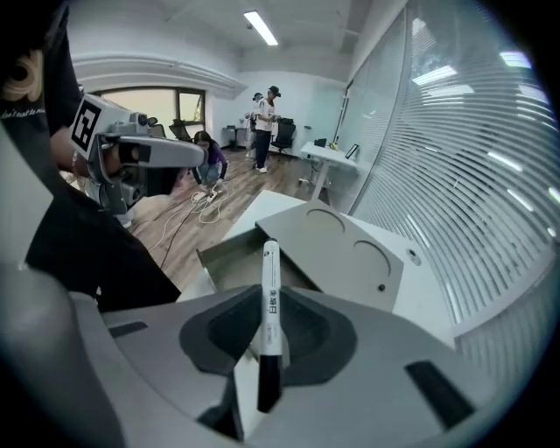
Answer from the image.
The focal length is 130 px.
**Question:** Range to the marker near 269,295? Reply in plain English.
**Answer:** In this image, the depth of the marker near 269,295 is roughly 11 cm.

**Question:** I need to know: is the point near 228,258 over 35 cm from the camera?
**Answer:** No

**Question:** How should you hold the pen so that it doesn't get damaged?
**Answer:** Grip it gently but firmly, without crushing it.

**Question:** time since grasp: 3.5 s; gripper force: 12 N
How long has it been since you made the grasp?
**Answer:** It has been 3.5 s since the grasp.

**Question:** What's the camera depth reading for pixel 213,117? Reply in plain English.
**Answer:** Pixel 213,117 lies at roughly 265 cm from the camera.

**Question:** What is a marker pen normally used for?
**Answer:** It is normally used for writing or drawing.

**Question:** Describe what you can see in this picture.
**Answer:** Your gripper holds a white and black marker over a grey box on a white table, with people standing and crouching in an office-like room behind.

